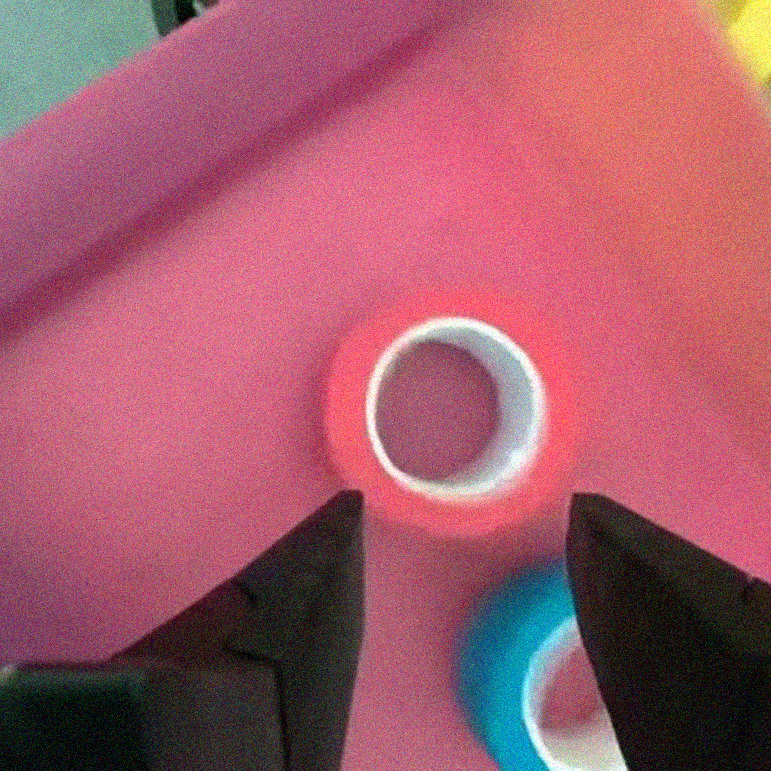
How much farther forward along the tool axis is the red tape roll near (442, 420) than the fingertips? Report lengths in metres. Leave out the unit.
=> 0.07
